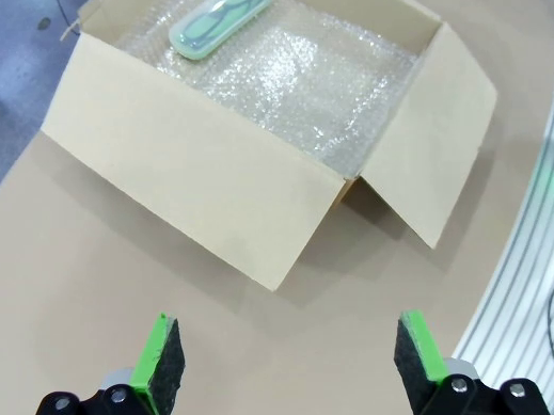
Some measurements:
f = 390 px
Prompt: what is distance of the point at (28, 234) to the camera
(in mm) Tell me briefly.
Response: From the lens, the point at (28, 234) is about 409 millimeters away.

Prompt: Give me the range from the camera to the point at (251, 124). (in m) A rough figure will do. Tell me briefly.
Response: The distance from the camera to the point at (251, 124) is 0.34 meters.

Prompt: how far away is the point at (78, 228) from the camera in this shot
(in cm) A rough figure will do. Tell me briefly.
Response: The point at (78, 228) sits 42 centimeters from the camera.

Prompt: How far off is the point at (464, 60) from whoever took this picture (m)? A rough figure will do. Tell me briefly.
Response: The camera sees the point at (464, 60) at a depth of 0.40 meters.

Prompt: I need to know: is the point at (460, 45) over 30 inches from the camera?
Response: no

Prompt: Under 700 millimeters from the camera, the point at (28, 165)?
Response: yes

